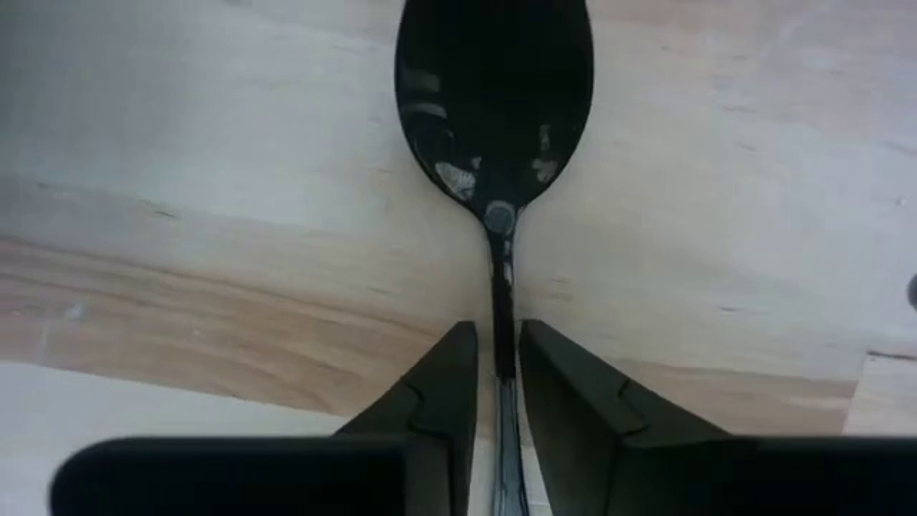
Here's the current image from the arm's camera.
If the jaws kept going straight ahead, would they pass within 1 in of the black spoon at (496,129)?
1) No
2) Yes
1
